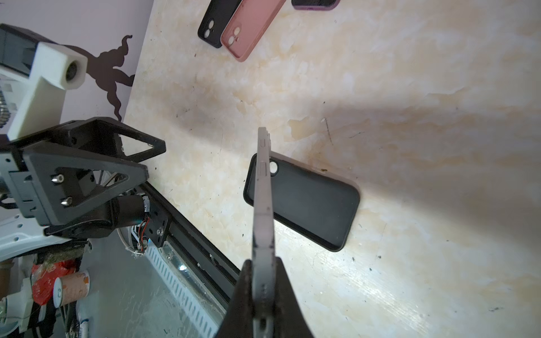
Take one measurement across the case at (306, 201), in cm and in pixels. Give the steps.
Real size ≈ 7.5 cm
Opposite edges: (295, 230), (318, 173)
Apparent size = √((318 - 295)² + (230 - 173)²) = 61 px
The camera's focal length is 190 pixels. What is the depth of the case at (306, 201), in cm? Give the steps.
Depth = focal length · real size / apparent size = 190 · 7.5 / 61 = 23.4 cm
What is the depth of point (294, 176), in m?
0.253
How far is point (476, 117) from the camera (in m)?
0.167
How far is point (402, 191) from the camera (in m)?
0.190
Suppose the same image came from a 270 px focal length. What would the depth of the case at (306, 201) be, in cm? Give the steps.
Depth = focal length · real size / apparent size = 270 · 7.5 / 61 = 33.2 cm
